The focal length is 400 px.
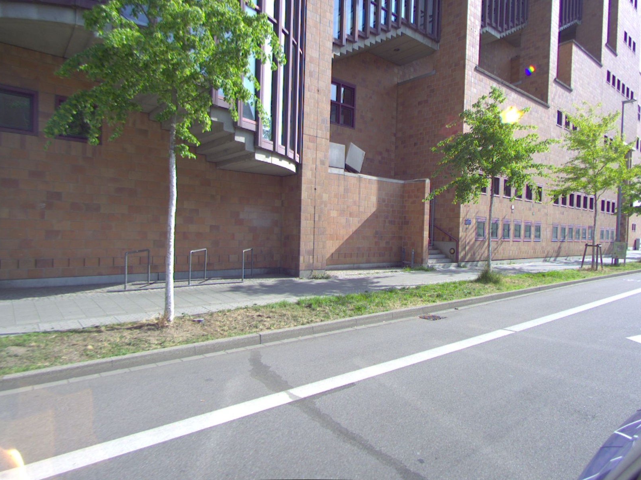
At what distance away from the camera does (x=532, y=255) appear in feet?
69.6

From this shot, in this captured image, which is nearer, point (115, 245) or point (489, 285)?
point (115, 245)

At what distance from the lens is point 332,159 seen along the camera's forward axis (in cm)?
1337

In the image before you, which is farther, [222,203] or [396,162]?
[396,162]

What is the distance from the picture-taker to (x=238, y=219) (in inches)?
441

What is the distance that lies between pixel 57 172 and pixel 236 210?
4.34 m

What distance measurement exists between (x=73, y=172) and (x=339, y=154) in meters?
7.98

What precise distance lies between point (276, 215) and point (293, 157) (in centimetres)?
214

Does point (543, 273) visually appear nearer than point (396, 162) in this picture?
Yes

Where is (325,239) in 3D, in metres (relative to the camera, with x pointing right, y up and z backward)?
(0.14, 0.03, -13.20)

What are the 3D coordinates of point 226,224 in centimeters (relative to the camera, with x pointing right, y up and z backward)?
(-262, 43, -1098)

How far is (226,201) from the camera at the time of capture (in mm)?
10950

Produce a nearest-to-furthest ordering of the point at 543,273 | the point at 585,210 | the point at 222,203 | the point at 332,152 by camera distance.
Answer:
the point at 222,203
the point at 332,152
the point at 543,273
the point at 585,210

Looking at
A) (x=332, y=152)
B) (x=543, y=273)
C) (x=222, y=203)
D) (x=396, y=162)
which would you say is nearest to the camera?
(x=222, y=203)

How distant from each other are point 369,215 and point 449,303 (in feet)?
20.2

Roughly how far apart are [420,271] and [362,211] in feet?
9.52

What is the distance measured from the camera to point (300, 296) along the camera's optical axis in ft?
27.8

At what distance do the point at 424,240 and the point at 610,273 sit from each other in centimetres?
823

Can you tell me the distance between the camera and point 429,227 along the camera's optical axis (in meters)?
15.3

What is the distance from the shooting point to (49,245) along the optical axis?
8329 mm

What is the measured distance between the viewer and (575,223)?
25044 mm

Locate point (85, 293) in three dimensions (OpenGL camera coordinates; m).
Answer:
(-4.71, -1.03, -7.83)

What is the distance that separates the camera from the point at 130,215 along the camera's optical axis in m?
9.35
